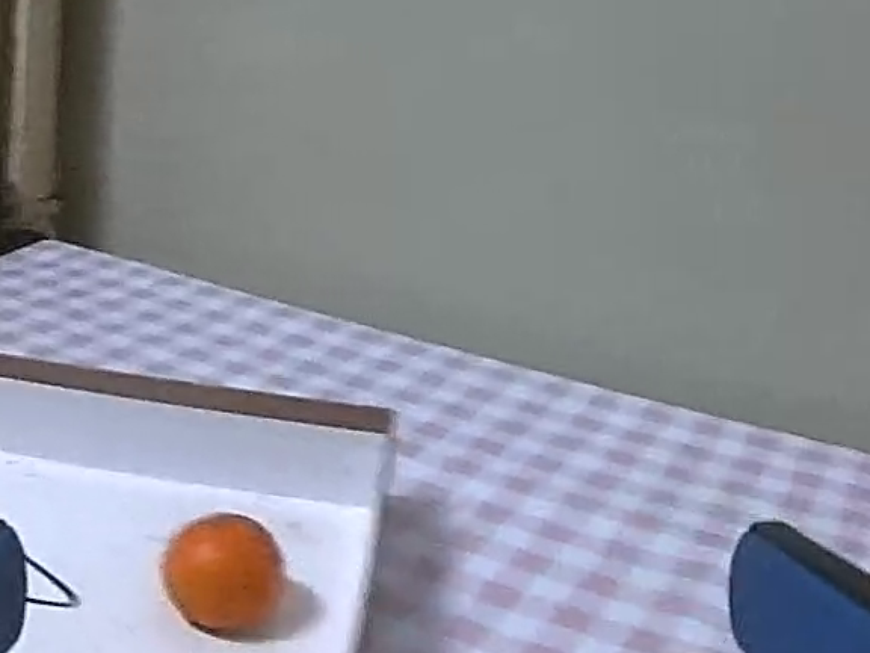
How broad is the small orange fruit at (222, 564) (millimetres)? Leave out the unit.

40

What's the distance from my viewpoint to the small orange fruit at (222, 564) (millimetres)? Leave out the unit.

351

